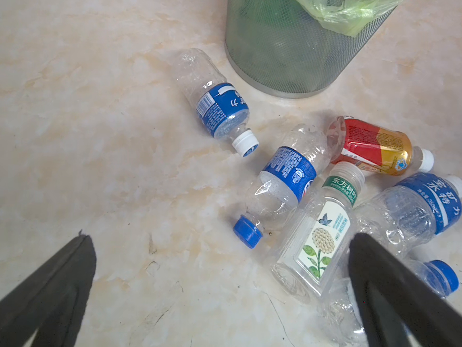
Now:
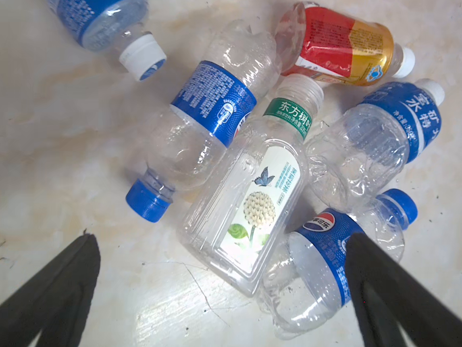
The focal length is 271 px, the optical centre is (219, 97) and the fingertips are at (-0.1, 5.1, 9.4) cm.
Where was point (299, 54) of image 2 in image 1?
[343, 147]
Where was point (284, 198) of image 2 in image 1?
[339, 236]
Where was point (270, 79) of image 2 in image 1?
[324, 161]
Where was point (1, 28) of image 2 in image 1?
[166, 124]
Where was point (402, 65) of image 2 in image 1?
[423, 162]
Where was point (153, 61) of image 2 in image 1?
[252, 145]
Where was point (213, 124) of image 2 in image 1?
[290, 182]
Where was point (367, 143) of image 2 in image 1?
[399, 209]
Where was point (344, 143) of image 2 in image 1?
[381, 208]
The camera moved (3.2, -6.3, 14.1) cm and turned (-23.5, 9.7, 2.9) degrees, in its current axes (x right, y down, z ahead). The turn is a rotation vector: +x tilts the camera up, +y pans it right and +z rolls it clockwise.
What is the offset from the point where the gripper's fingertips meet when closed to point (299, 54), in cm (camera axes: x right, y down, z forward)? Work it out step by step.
Match in image 1: (343, 147)
Lens distortion: small, but non-square pixels can throw off triangulation
Depth ≈ 22.4 cm
Right of the camera ≈ 6.7 cm
Down from the camera ≈ -3.3 cm
Offset = (right, down, depth) − fingertips = (6.7, -3.3, 22.4) − (-0.1, 5.1, 9.4) = (6.8, -8.4, 13.0) cm
Between the fingers? no
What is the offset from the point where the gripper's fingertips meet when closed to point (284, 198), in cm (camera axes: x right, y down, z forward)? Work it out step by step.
Match in image 1: (339, 236)
Lens distortion: small
Without the rotation = (339, 236) rotated by (23.5, -9.7, -2.9) degrees = (281, 106)
Disparity in y = 106 − 198 = -92 px
Pixels from centre = 106 − 97 = 9 px
Depth = (focal length × move down − pixels from centre × move ahead) / disparity = (271 × (-6.3) − 9 × 14.1) / (-92) = (-1707.3 − 126.9) / (-92) = -1834.2 / (-92) = 19.9 cm
Right of the camera ≈ 4.8 cm
Down from the camera ≈ 7.0 cm
Offset = (right, down, depth) − fingertips = (4.8, 7.0, 19.9) − (-0.1, 5.1, 9.4) = (4.9, 1.9, 10.5) cm
Between the fingers? no
